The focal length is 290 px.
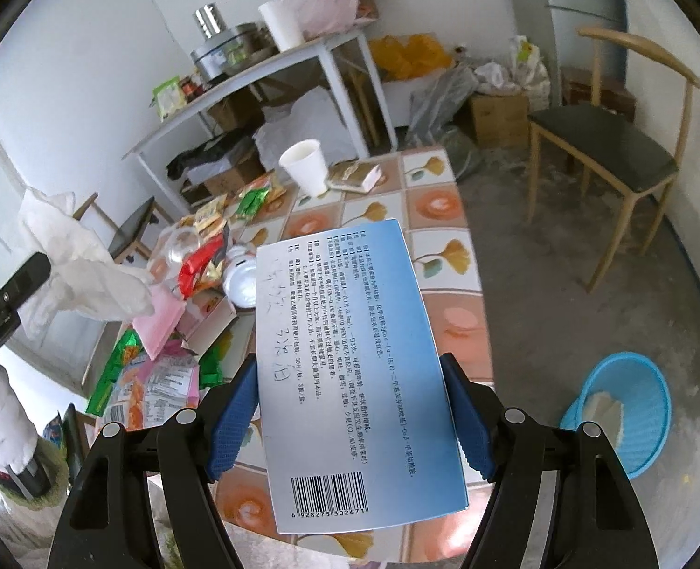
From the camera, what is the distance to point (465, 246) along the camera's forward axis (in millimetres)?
325

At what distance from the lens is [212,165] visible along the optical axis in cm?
123.4

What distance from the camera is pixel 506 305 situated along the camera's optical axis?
73.2cm

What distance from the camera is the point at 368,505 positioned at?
0.076 metres

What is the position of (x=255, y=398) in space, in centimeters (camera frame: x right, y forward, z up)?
(-3.6, 9.9, -4.4)

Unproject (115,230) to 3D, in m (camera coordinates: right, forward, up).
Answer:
(-1.411, 1.270, 0.327)

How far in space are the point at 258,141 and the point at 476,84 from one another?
107.6 cm

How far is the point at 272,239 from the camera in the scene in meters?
0.451

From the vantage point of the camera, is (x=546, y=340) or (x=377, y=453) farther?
(x=546, y=340)

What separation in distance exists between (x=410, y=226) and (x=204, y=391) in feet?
1.085

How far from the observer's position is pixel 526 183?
969mm

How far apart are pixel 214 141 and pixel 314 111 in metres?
0.559

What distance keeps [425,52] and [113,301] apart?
1.742 metres

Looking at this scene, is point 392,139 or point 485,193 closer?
point 485,193

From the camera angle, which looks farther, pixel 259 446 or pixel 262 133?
pixel 262 133

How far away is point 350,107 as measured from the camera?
2.566 ft

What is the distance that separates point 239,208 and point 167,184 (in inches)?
46.38

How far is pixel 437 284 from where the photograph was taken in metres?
0.298

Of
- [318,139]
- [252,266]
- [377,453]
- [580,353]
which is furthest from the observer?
[318,139]

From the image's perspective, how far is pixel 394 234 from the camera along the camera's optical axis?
12.6 centimetres

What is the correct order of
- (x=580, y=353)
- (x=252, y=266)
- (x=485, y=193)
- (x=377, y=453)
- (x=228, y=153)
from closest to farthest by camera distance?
(x=377, y=453), (x=252, y=266), (x=580, y=353), (x=485, y=193), (x=228, y=153)

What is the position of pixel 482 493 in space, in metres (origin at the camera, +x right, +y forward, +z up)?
(0.110, 0.173, -0.174)

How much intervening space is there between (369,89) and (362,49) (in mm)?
395
